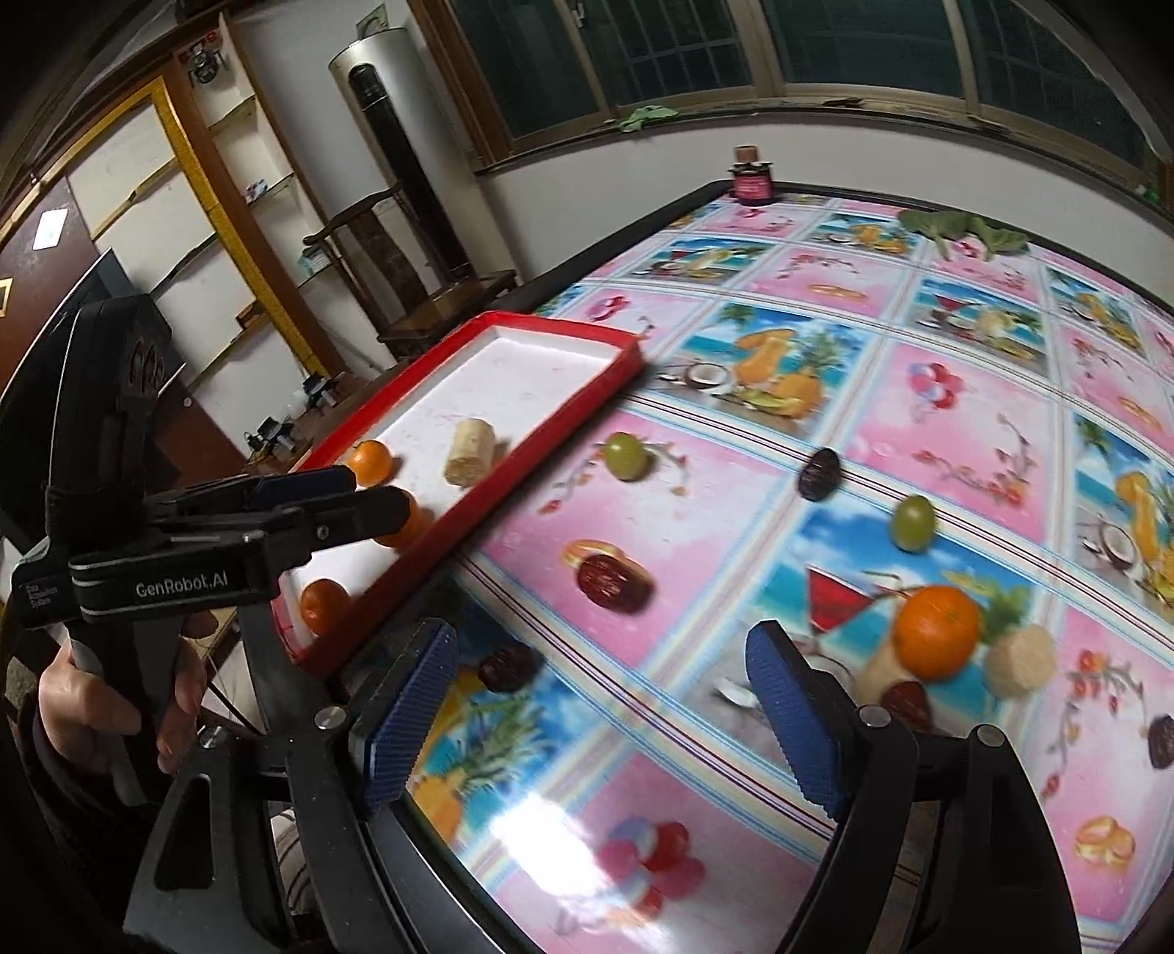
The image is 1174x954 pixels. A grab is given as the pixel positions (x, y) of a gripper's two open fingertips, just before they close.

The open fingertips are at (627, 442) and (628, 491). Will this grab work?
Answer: Yes

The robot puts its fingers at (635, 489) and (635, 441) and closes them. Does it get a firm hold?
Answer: Yes

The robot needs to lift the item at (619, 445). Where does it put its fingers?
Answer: [[586, 480], [668, 450]]

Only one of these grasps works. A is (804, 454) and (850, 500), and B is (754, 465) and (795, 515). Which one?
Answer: A

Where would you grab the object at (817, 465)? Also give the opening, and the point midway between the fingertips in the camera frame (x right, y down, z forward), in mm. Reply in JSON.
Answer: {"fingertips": [[791, 462], [849, 502]], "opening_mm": 38, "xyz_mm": [109, -12, 204]}

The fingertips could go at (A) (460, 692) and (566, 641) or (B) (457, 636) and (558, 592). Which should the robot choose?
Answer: A

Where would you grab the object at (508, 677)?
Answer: [[497, 641], [530, 703]]

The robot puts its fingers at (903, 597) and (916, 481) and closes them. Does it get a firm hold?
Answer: Yes

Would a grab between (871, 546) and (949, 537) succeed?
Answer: Yes

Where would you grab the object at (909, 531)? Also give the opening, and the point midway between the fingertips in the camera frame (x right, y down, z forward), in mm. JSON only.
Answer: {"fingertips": [[869, 515], [949, 555]], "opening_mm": 44, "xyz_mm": [140, 13, 168]}

